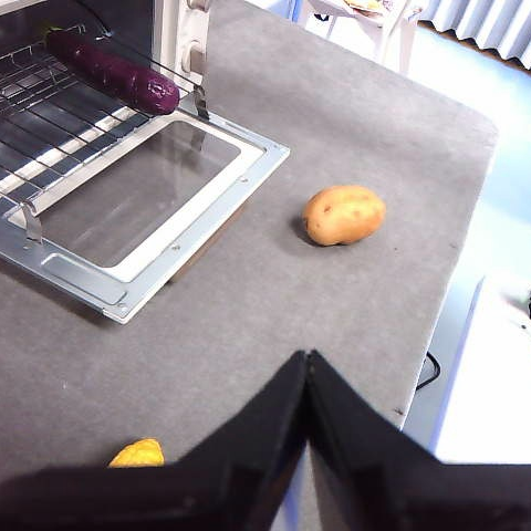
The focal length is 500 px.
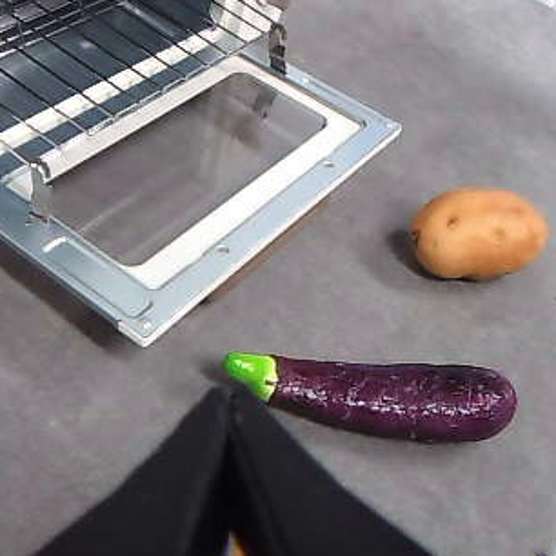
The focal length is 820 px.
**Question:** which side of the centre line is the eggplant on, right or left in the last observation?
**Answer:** Right.

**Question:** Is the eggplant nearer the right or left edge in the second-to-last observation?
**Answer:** Left.

